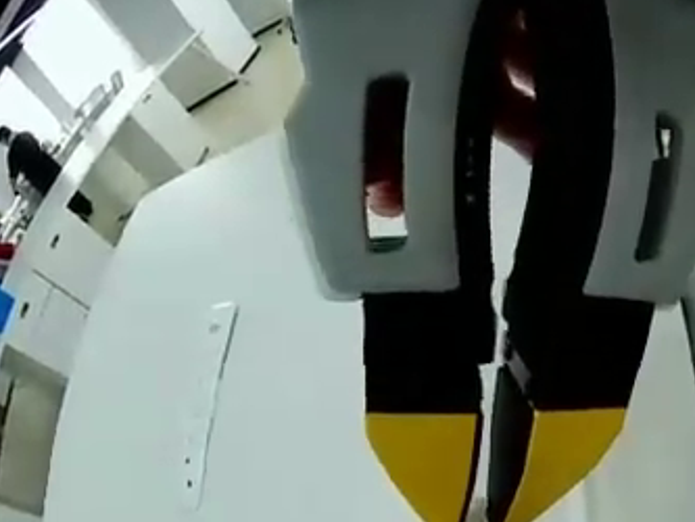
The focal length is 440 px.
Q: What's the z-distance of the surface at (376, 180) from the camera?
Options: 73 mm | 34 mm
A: 73 mm
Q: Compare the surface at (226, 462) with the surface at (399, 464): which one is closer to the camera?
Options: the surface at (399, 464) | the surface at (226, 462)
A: the surface at (399, 464)
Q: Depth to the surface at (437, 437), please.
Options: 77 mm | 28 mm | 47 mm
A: 77 mm
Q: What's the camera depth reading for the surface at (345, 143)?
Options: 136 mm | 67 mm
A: 67 mm
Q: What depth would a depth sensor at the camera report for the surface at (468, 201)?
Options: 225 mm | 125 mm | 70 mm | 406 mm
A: 70 mm
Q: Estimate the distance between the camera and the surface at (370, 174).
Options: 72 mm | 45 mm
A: 72 mm
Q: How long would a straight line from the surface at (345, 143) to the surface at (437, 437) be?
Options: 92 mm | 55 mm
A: 55 mm
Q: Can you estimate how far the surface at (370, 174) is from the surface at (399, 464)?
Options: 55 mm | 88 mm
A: 55 mm
